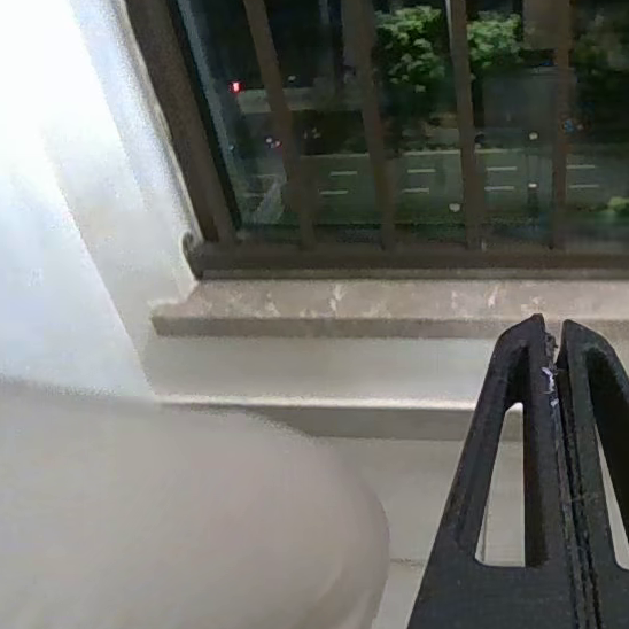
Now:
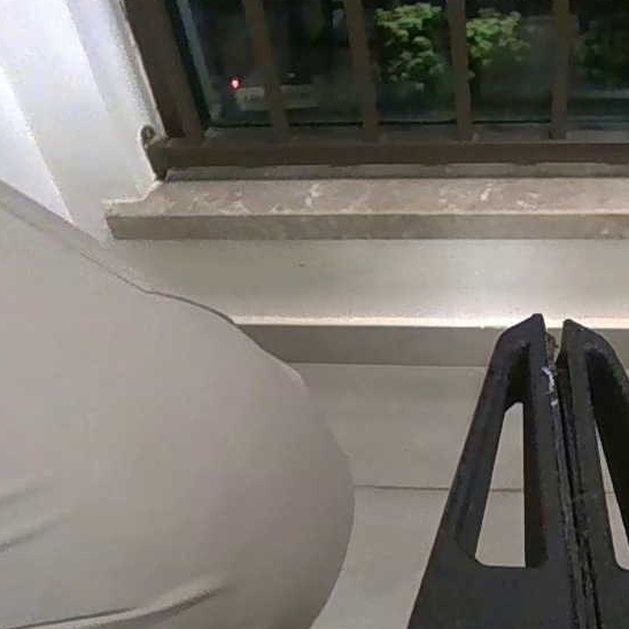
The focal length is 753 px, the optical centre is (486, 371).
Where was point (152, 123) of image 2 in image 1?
[191, 230]
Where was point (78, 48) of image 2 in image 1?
[131, 180]
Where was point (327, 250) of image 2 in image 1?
[349, 343]
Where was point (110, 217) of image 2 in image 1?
[155, 317]
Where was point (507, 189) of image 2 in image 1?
[512, 293]
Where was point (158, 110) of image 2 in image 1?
[197, 219]
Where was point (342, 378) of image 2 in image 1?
[362, 452]
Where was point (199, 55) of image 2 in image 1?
[233, 170]
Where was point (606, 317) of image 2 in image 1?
hidden
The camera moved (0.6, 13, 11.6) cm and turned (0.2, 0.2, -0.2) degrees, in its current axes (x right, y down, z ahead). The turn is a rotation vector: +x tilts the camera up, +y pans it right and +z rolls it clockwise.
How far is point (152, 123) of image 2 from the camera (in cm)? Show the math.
In image 1: (191, 230)
Lens distortion: small
With the camera's turn undone = (191, 230) rotated by (-0.2, -0.2, 0.2) degrees = (189, 231)
Parallax in y = 231 − 123 = 108 px
Pixels from centre = 231 − 371 = -140 px
Depth = (focal length × move down − pixels from centre × move ahead) ÷ parallax = (753 × 13 − (-140) × 11.6) ÷ 108 = (9789 − (-1624)) ÷ 108 = 11413 ÷ 108 = 105.7 cm
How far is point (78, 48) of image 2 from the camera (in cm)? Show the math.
In image 1: (131, 180)
Lens distortion: small
With the camera's turn undone = (131, 180) rotated by (-0.2, -0.2, 0.2) degrees = (129, 181)
Parallax in y = 181 − 48 = 133 px
Pixels from centre = 181 − 371 = -190 px
Depth = (focal length × move down − pixels from centre × move ahead) ÷ parallax = (753 × 13 − (-190) × 11.6) ÷ 133 = (9789 − (-2204)) ÷ 133 = 11993 ÷ 133 = 90.2 cm
